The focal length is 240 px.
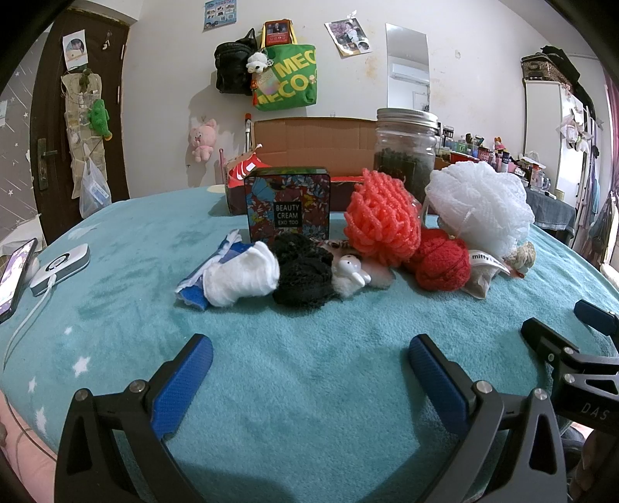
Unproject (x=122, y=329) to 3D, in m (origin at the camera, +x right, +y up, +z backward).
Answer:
(-0.119, -0.039, -0.112)

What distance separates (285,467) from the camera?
61mm

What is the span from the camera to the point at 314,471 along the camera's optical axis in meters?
0.060

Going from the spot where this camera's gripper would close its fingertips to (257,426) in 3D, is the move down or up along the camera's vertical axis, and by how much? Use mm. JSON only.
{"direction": "down", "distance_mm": 26}

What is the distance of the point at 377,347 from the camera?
0.365ft

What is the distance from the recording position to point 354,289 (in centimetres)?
14.2

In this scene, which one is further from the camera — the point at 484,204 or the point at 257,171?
the point at 257,171

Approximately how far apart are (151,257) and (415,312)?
0.229 meters

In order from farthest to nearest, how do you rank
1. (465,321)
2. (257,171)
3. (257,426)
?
(257,171) → (465,321) → (257,426)

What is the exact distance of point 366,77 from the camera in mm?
1023

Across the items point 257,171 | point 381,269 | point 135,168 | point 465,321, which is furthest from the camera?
point 135,168

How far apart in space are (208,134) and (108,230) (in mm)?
1092

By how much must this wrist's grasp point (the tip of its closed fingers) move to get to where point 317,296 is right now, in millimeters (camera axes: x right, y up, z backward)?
(5, 19, -2)

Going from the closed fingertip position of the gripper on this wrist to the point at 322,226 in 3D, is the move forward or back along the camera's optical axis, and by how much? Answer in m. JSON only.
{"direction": "forward", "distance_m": 0.062}

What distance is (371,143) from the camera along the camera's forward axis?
47.2 centimetres

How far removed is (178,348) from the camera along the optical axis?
0.348ft

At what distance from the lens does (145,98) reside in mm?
947

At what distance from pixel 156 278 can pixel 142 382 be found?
12.3cm

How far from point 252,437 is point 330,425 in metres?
0.030

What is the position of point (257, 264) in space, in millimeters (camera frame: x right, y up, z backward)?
(-28, 2, -126)

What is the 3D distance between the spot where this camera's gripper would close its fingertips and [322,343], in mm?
17

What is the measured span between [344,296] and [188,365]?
3.82 inches

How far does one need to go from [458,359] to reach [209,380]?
123 millimetres

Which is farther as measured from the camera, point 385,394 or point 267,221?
point 267,221

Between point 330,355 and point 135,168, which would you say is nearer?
point 330,355

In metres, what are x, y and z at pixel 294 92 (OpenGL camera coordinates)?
(-0.073, 0.861, -0.924)

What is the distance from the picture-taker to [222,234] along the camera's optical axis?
23.3 centimetres
